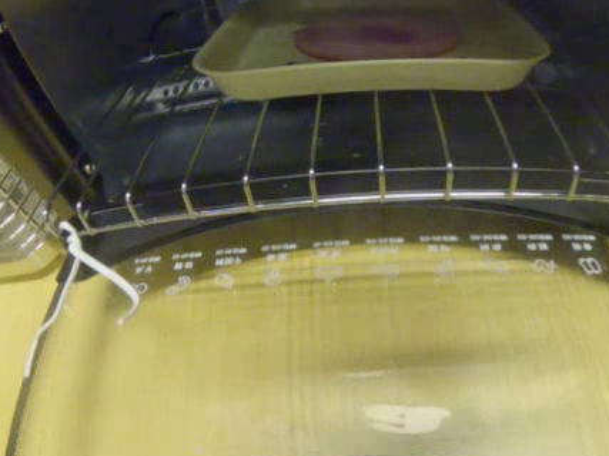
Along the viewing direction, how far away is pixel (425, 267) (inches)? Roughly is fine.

Pixel (425, 267) sits about 8 in away.

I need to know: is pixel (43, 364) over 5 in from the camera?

Yes

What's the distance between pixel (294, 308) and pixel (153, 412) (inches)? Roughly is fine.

Roughly 3 in in a straight line.

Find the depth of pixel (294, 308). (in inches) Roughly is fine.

Maybe 8 in.

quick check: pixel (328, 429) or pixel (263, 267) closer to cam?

Pixel (328, 429) is nearer.

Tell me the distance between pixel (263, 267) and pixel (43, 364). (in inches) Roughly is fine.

I'd say 5 in.

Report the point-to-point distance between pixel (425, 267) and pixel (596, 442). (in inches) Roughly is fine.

Around 5 in.

